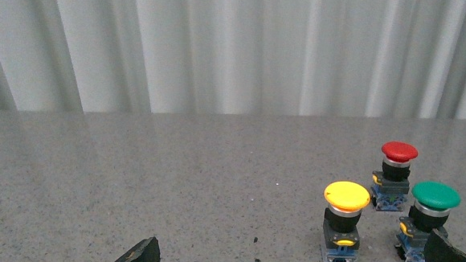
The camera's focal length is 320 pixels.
hand lined up w/ the yellow button seen at (347, 196) to within 0.05m?
Options: No | Yes
Answer: No
Suppose you drive the end effector forward by 0.09m. Would you still come up short of the yellow button seen at (347, 196)?
Options: Yes | No
Answer: Yes
